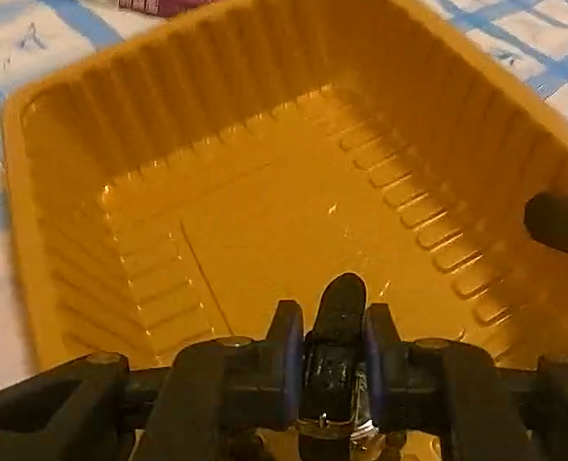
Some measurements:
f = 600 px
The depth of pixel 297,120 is 34.1 cm.
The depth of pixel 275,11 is 31.8 cm.
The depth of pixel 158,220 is 31.0 cm.
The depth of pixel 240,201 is 31.2 cm.
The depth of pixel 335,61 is 34.4 cm.
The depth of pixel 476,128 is 25.9 cm.
